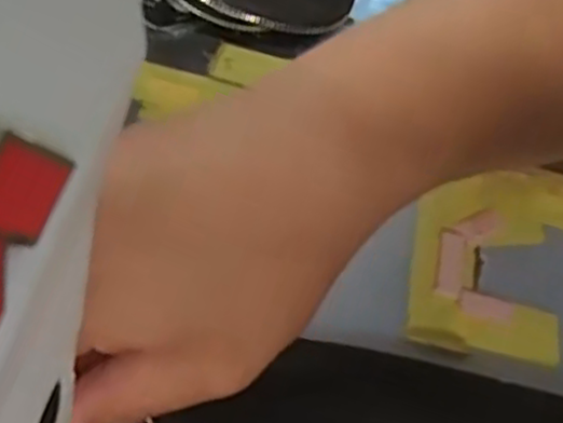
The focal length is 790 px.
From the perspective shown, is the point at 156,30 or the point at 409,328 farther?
the point at 156,30

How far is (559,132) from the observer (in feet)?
0.94

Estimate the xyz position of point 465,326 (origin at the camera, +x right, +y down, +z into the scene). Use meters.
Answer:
(0.071, 0.044, 0.315)

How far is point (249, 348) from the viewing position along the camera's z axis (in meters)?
0.22

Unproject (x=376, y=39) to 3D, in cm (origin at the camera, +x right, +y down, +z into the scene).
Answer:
(3.1, -5.5, 25.0)

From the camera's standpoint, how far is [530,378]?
306mm

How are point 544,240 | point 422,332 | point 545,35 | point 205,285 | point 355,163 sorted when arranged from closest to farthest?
1. point 205,285
2. point 355,163
3. point 545,35
4. point 422,332
5. point 544,240

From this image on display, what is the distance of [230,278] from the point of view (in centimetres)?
20.8

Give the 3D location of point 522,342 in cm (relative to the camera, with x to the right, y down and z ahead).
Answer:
(9.2, 4.9, 31.4)

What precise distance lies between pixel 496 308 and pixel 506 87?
0.10 metres

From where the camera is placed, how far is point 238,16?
35.9 centimetres

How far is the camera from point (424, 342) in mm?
307

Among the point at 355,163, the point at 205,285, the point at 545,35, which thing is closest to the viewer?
the point at 205,285

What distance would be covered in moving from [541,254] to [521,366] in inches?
2.23

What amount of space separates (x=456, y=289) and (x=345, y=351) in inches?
2.31

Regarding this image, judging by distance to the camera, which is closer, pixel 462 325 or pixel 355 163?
pixel 355 163

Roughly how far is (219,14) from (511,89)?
0.15m

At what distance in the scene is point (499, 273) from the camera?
33.2 cm

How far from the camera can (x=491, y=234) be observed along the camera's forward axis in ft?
1.12

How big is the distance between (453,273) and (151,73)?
0.16m

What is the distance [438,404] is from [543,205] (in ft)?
0.38

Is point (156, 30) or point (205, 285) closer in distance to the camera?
point (205, 285)

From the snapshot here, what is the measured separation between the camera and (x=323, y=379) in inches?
11.17
